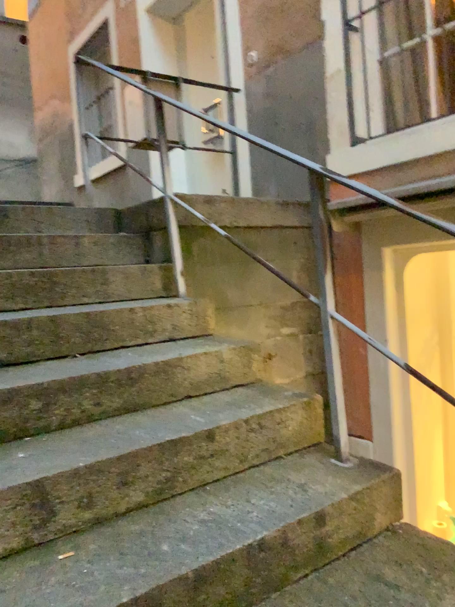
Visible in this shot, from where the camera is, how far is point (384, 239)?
9.07 ft

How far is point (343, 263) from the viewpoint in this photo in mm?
2959

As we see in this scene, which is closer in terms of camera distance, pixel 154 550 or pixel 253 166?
pixel 154 550

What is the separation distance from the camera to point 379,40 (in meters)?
3.06

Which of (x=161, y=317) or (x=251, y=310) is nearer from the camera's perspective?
(x=161, y=317)

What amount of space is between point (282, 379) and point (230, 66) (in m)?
2.31

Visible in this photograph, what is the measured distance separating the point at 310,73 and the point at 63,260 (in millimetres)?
1905

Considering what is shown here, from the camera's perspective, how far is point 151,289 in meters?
2.42

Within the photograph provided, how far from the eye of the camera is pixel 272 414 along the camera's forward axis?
1.65 metres

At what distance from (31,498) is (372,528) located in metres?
0.96

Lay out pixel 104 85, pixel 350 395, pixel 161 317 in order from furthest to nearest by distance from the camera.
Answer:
pixel 104 85 → pixel 350 395 → pixel 161 317

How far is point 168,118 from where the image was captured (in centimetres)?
394

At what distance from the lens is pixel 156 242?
2586mm

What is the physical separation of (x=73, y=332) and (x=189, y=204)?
1.03m

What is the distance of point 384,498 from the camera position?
1524 mm

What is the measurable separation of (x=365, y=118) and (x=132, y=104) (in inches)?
61.3

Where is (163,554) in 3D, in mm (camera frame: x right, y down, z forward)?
(-139, 568, 1106)

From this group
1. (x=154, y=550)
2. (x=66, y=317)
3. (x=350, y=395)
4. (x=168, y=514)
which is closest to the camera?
(x=154, y=550)

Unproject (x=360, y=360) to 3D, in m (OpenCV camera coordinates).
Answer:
(0.77, 0.37, 2.90)

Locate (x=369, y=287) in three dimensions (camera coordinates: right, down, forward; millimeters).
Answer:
(815, -57, 2857)

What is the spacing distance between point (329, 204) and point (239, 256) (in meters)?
0.60

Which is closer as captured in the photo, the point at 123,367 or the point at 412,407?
the point at 123,367

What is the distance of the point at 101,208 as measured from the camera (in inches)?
114
